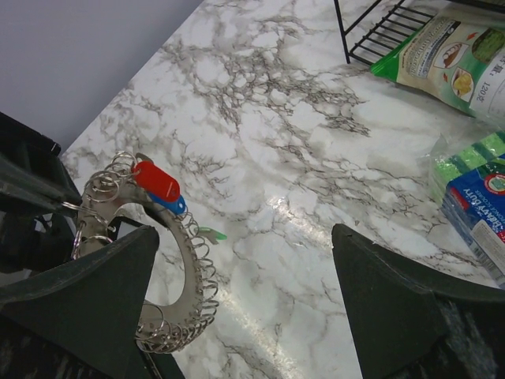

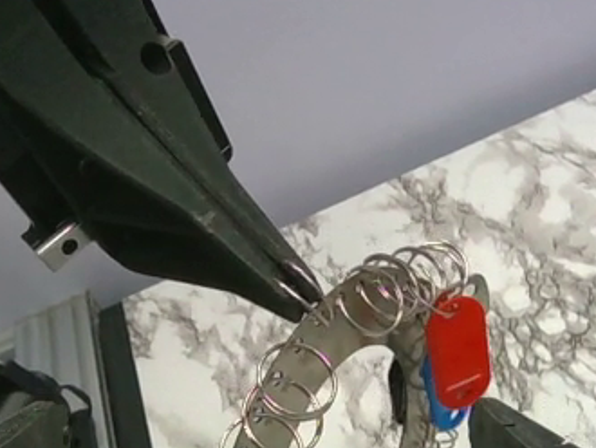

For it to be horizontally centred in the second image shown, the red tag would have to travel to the left.
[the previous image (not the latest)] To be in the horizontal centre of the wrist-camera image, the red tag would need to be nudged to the right.
